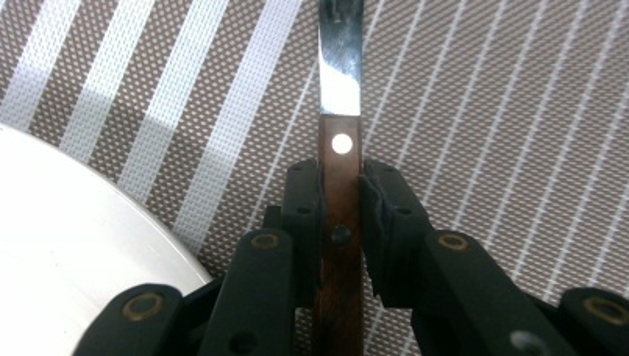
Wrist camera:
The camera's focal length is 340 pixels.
ok so point (444, 145) and the table knife at (341, 150), which one is further away from the camera in this shot
Comparing how far point (444, 145) and the table knife at (341, 150) are from the camera, the farther is point (444, 145).

How far away from the viewer does point (205, 266) sit?
The z-distance from the camera to point (205, 266) is 11.2 cm.

Tell me the distance between point (433, 21) and the table knife at (341, 150).
The table knife at (341, 150) lies at a distance from point (433, 21) of about 6.0 cm.

How far does point (614, 217) lie from the point of view of this shot?
Point (614, 217) has a depth from the camera of 11.6 cm.

Please compute the straight-line distance between point (614, 217) and point (281, 152).
The distance separating point (614, 217) and point (281, 152) is roughly 11.6 cm.

What distance is point (597, 166) from the camera at?
In camera coordinates, point (597, 166) has a depth of 11.6 cm.

Estimate depth: point (281, 152).
Along the camera's viewing axis, point (281, 152) is 11.3 cm out.

How far away from the viewer does point (64, 149) sit?
The z-distance from the camera to point (64, 149) is 11.0 cm.

